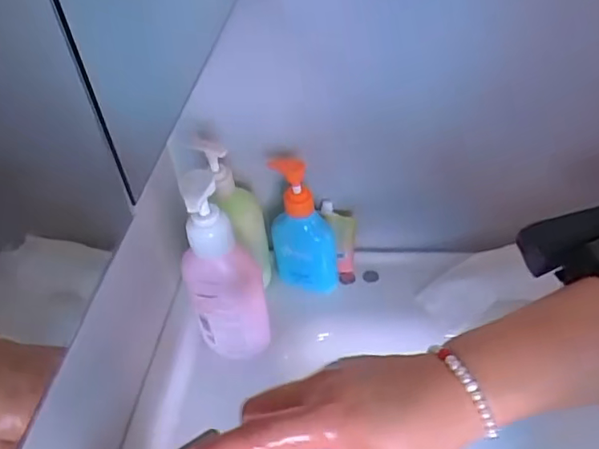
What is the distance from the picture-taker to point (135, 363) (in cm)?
51.5

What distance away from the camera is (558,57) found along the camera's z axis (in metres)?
0.54

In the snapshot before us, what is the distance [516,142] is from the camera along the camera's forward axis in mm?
615

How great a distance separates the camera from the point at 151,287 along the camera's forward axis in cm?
55.5

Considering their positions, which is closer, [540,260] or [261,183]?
[540,260]

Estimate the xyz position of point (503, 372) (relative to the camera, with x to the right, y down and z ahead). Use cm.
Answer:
(11.1, 8.0, 29.5)

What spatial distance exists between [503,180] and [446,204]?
0.07m

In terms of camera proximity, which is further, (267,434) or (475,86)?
(475,86)

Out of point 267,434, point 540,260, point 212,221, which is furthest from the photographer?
point 212,221

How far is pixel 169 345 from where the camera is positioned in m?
0.55

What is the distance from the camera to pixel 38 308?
65.8 cm

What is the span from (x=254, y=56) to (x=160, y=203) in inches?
7.50

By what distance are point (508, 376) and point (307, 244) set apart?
12.73 inches

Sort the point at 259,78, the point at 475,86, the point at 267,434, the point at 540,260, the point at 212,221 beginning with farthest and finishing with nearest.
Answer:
the point at 259,78 > the point at 475,86 > the point at 212,221 > the point at 540,260 > the point at 267,434

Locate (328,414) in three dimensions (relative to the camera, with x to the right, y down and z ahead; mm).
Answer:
(15, 100, 287)

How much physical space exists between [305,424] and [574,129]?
1.593 feet

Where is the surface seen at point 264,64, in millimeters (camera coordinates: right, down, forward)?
(-39, -179, 609)

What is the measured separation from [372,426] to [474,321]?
1.135 ft

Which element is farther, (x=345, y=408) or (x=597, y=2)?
(x=597, y=2)

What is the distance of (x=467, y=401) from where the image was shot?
290mm

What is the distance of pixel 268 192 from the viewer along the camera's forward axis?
0.64 m

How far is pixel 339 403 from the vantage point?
0.953 feet

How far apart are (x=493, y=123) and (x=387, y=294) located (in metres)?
0.22
